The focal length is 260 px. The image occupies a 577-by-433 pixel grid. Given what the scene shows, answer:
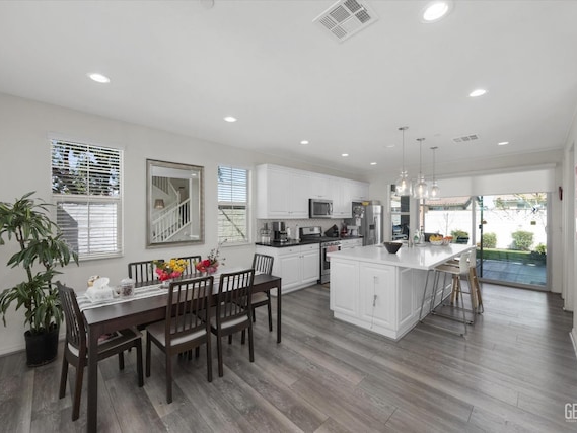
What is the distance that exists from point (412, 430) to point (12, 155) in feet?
14.3

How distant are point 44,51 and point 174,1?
4.22 feet

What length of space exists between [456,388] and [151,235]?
3.82 m

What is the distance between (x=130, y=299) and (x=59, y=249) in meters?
0.94

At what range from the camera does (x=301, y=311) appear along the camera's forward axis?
3915 mm

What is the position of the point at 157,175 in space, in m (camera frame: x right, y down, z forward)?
(-1.90, -0.59, 3.72)

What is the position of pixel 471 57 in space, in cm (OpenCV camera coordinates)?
(143, -125, 210)

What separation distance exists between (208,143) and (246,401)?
3.63 metres

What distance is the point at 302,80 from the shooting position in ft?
8.04

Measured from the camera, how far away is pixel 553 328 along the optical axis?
3.42 metres

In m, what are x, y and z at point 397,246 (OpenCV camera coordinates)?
(1.48, 0.42, 3.63)

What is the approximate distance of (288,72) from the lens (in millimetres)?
2306

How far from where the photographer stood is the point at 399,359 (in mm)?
2659

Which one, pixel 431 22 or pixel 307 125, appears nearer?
pixel 431 22

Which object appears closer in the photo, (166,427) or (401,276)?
(166,427)

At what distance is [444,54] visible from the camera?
2063 mm

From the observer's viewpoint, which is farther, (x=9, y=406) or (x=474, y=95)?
(x=474, y=95)

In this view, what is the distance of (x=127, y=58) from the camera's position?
206cm

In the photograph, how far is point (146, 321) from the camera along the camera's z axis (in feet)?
6.67

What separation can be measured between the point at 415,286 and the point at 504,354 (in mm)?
1034

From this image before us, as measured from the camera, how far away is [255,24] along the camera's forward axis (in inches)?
68.2
